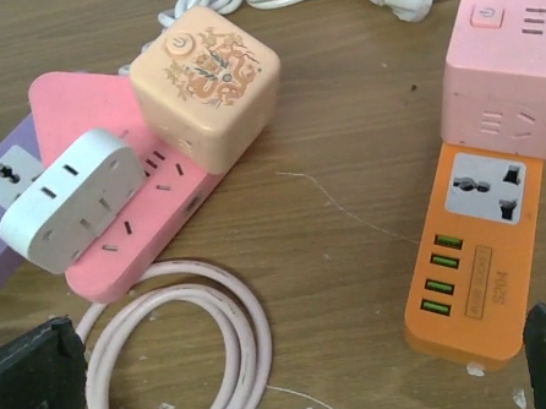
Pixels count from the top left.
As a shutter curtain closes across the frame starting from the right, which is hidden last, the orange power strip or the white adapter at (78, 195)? the white adapter
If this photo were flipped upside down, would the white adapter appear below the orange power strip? yes
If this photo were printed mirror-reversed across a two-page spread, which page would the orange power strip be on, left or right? left
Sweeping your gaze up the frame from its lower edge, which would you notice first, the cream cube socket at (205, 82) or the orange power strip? the orange power strip
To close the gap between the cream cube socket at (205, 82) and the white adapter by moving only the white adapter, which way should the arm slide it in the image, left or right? right
